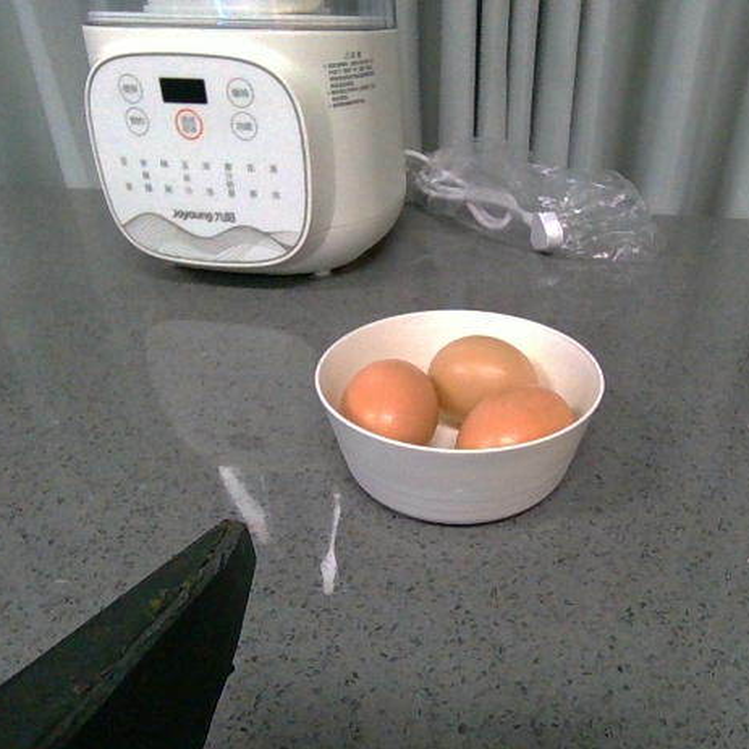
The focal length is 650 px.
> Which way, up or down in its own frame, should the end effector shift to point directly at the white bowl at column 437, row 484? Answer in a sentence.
In the end effector's frame, pointing straight at the white bowl at column 437, row 484 requires the gripper to move down.
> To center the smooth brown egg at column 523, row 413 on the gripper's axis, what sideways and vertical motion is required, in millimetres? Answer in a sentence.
The alignment correction needed for the smooth brown egg at column 523, row 413 in the end effector's frame is 19 mm to the right and 60 mm down.
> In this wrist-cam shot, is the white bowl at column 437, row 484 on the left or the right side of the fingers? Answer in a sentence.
To bring the tool in line with the white bowl at column 437, row 484, nudge it left.
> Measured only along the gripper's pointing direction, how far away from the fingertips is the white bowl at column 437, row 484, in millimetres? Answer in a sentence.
Projected onto the approach axis, the distance from the fingertips to the white bowl at column 437, row 484 comes to 109 mm.
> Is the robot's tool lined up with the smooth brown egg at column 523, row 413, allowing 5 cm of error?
No
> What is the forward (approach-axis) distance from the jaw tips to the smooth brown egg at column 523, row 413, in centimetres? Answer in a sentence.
For the fingertips to be even with the smooth brown egg at column 523, row 413, the arm must advance 13.6 cm.
